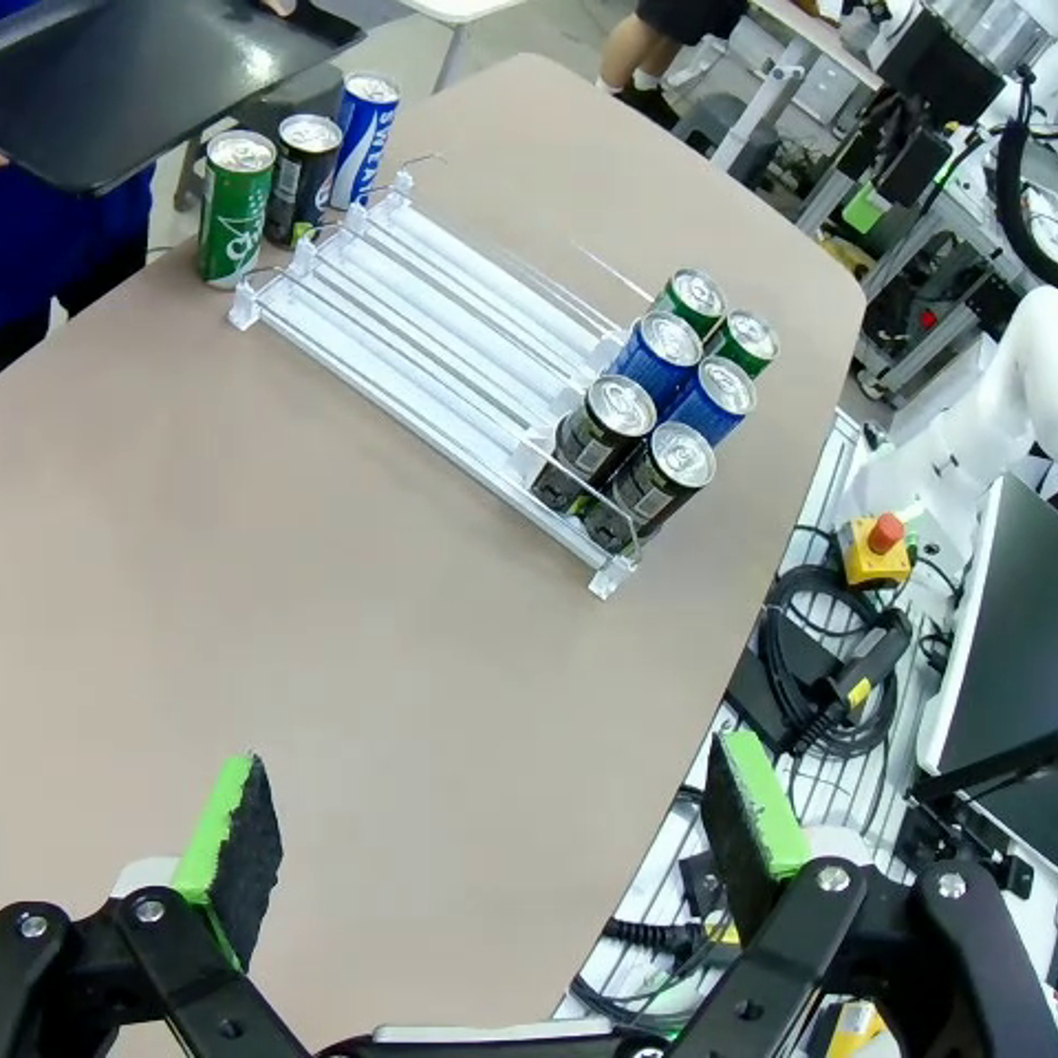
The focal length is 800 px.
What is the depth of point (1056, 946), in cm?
67.8
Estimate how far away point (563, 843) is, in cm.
51.4
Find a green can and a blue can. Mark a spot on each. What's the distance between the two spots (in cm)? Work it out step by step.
Green can: pixel (241, 155), depth ≈ 52.9 cm
Blue can: pixel (662, 351), depth ≈ 54.7 cm
Gap across the image ≈ 33.9 cm
Depth gap = 54.7 − 52.9 = 1.8 cm
Total distance = √(gap across the image² + depth gap²) = √(33.9² + 1.8²) = 33.9 cm
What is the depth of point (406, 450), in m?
0.614
